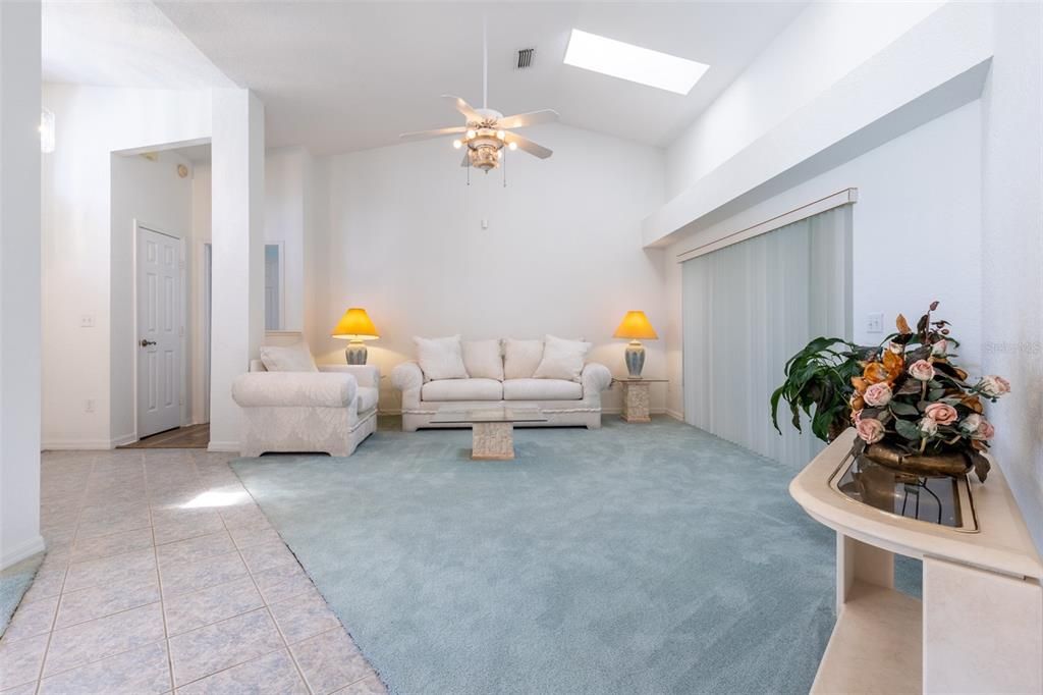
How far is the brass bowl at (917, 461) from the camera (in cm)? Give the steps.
Edge pixels: (862, 452), (972, 465)
Physical size ≈ 24.5 cm
Size in pixels = sqrt((972 - 862)^2 + (465 - 452)^2) = 111 px
Focal length ≈ 480 px
Depth = focal length * physical size / size in pixels = 480 * 24.5 / 111 = 105.9 cm
